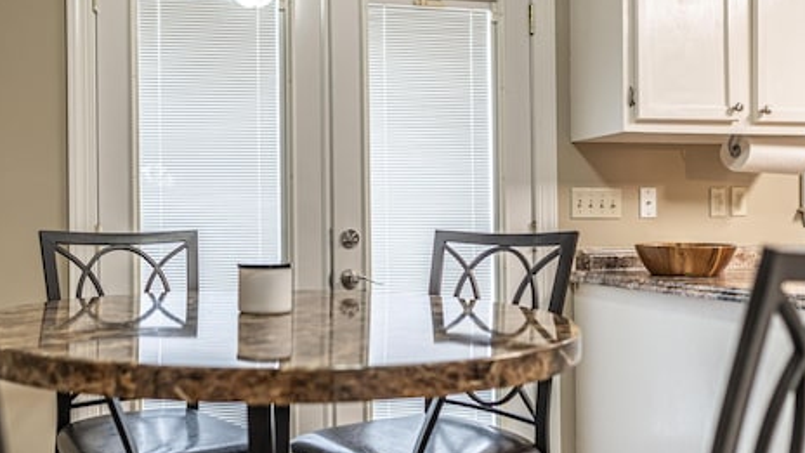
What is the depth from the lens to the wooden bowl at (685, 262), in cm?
232.3
